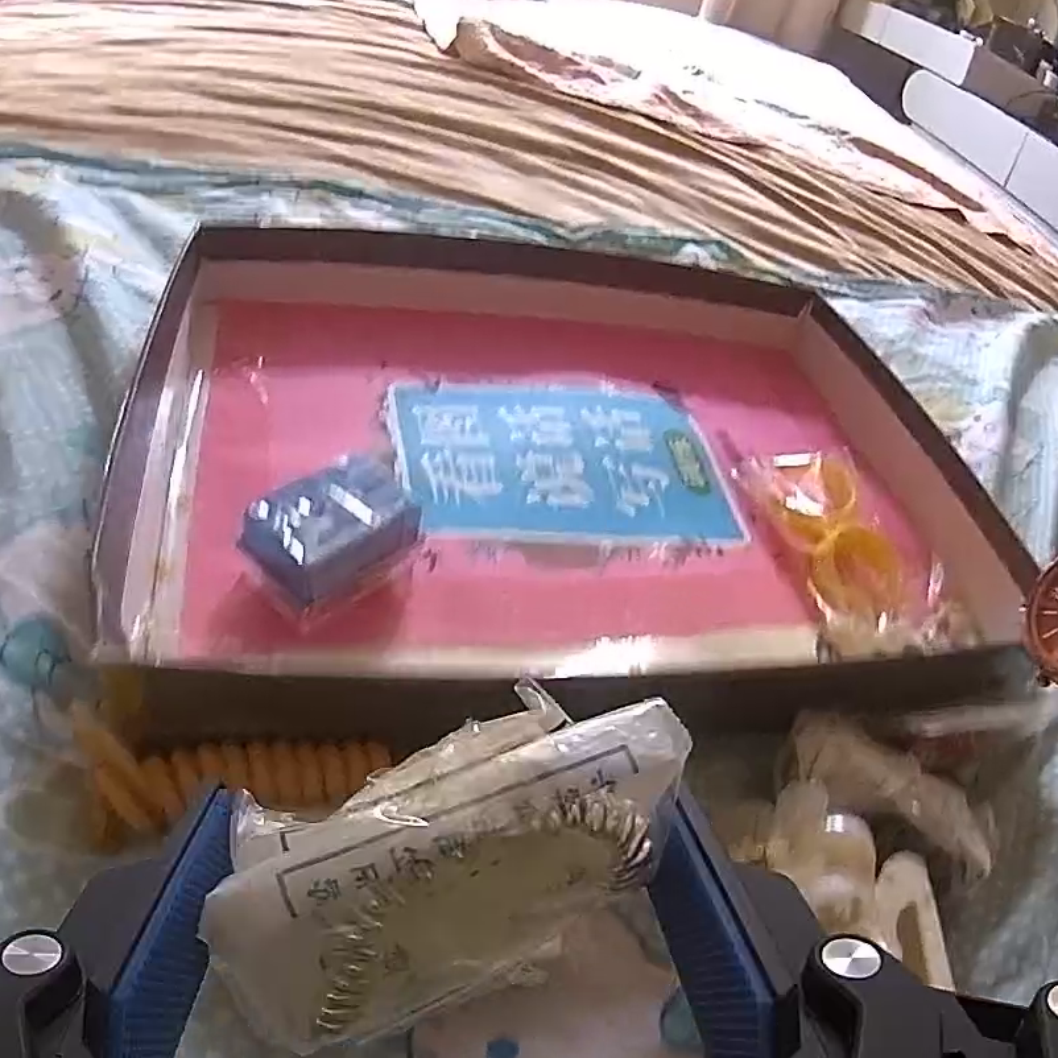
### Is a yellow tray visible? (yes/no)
no

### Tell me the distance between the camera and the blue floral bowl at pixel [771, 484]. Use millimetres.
no blue floral bowl in this image

### Point to a blue printed card.
[556, 472]

### Give the pixel coordinates of a small blue box.
[327, 540]

### Give me the range from the camera to the shallow dark-rimmed tray at pixel [162, 418]. Use millimetres.
approx. 250 millimeters

